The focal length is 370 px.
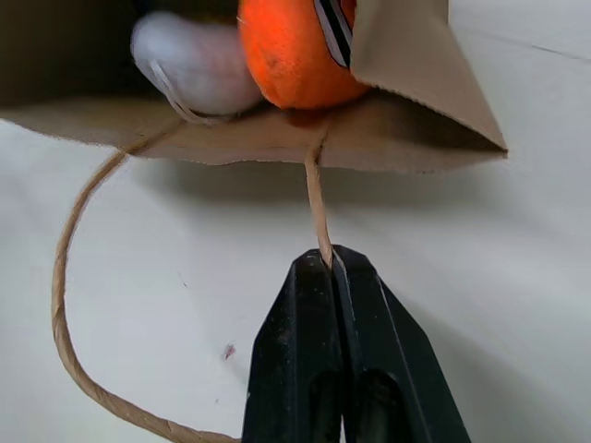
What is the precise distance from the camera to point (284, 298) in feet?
0.24

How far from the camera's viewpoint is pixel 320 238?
9.7cm

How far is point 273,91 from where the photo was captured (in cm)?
15.2

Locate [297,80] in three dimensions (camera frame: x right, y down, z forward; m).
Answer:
(0.004, -0.056, 0.147)

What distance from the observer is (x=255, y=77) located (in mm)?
156

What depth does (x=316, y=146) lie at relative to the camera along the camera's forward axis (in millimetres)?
126

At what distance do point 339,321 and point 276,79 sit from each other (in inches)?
4.38

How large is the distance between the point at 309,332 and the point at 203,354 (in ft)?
0.38

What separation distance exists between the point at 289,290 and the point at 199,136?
0.340 ft

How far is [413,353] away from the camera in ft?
0.20

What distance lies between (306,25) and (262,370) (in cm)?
12.8

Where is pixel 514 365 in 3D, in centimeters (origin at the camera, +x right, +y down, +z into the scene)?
(7.9, 5.1, 12.5)

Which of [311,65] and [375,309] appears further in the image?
[311,65]

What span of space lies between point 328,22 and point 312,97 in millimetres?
29

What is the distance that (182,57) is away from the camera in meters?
0.16

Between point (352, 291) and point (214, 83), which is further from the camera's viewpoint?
point (214, 83)

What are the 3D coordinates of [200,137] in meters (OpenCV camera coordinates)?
(-0.037, -0.035, 0.155)

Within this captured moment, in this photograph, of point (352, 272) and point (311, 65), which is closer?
point (352, 272)

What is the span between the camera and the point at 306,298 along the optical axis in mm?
70

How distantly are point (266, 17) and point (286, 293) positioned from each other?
11.8 centimetres

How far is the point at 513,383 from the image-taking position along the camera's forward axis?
122 millimetres
